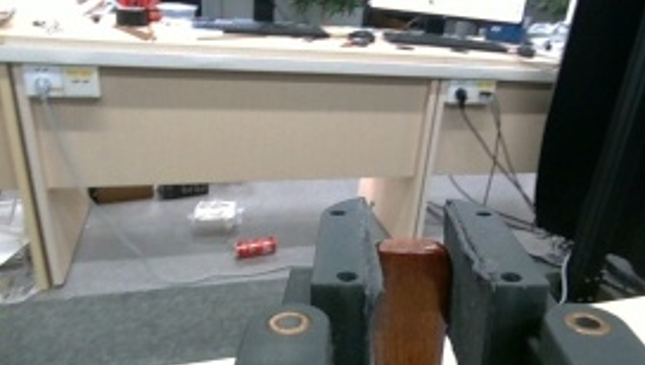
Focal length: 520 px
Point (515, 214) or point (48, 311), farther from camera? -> point (515, 214)
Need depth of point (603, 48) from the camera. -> approximately 1.42 meters
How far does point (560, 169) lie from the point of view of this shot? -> approximately 1.61 meters
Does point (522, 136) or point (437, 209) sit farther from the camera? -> point (437, 209)
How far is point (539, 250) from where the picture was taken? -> approximately 2.01 meters
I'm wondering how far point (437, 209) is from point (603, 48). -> approximately 1.05 meters
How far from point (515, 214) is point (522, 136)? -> approximately 0.60 meters
